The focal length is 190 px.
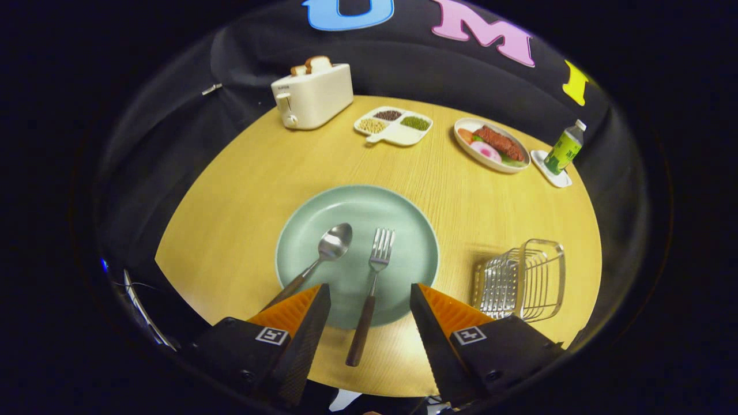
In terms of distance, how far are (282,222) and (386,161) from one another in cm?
21.4

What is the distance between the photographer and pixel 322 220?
0.834ft

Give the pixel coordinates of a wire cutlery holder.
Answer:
[521,279]

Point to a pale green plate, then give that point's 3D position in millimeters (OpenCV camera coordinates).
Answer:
(403,219), at (41, 6, 255)

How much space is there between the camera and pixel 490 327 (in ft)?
0.21

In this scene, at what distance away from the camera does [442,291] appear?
209 mm

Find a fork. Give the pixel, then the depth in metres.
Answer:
(379, 262), 0.227 metres

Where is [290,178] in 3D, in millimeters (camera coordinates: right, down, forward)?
(-148, -75, 311)

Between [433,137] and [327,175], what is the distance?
0.25m

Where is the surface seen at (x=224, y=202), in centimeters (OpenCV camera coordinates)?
(-29.4, -3.0, 28.8)

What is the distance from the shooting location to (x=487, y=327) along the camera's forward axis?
6.3 cm

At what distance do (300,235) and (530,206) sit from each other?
41.0 cm

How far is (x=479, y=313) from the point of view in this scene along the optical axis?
8.5cm

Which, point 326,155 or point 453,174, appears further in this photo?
point 326,155

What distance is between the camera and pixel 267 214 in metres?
0.27

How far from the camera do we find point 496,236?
0.24 m

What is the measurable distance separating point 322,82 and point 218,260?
45.1 centimetres

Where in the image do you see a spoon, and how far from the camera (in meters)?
(328, 251), 0.234 meters

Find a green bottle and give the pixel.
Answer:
[565, 148]

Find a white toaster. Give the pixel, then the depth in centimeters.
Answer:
(313, 95), 31.2 centimeters

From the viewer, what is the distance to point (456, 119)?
0.43 meters

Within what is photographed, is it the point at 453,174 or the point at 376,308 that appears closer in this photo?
the point at 376,308

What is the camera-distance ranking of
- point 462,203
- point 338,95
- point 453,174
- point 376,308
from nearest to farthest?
point 376,308 → point 462,203 → point 453,174 → point 338,95
